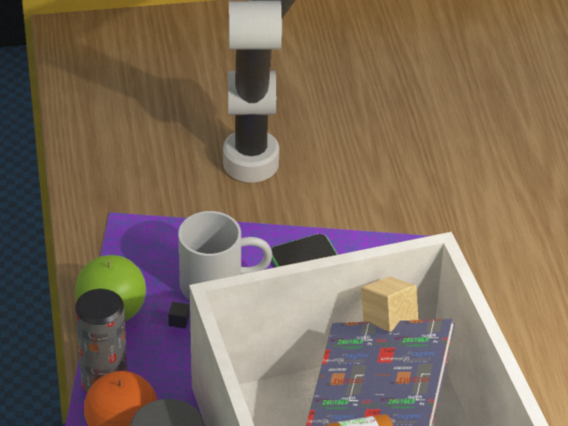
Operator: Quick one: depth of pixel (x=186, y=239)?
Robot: 2.31 m
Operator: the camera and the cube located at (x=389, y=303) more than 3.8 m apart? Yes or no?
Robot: No
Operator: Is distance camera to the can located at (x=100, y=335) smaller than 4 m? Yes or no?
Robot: Yes
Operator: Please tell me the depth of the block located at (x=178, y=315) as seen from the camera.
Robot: 2.28 m
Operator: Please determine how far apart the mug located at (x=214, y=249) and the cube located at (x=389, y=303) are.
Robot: 0.32 m
